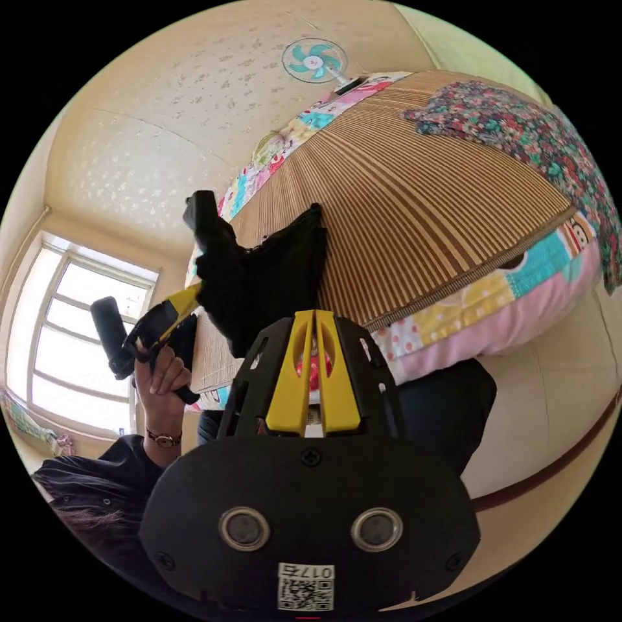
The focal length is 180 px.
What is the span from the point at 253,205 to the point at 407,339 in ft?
2.871

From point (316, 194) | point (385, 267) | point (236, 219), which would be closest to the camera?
point (385, 267)

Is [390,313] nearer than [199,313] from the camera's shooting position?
Yes

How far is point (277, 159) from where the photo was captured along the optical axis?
2.560 feet

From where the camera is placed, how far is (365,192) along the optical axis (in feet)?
1.005

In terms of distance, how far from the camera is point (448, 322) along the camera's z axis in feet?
0.577

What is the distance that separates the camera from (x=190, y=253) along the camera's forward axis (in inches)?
77.22

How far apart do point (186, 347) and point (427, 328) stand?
3.293 ft

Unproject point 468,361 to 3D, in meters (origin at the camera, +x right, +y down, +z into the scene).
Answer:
(0.198, 0.056, 0.173)

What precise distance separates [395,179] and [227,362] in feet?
2.040

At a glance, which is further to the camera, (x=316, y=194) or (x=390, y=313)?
(x=316, y=194)

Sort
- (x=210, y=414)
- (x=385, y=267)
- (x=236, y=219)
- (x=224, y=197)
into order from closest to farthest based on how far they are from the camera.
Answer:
(x=385, y=267)
(x=210, y=414)
(x=236, y=219)
(x=224, y=197)

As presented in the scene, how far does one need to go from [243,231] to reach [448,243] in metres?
0.773

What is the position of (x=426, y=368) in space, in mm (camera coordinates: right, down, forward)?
(146, 66, 199)

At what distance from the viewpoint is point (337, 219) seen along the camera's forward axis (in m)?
0.338

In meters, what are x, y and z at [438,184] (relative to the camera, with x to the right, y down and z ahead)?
(0.209, -0.216, 0.206)

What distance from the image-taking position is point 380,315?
9.20 inches

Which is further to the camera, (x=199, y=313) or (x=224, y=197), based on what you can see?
(x=224, y=197)

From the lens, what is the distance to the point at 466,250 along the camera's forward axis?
0.557ft

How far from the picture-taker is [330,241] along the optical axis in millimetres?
337

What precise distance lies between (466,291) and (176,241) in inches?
101.91

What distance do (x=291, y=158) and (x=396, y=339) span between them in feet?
2.835

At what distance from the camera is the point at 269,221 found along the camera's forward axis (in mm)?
565
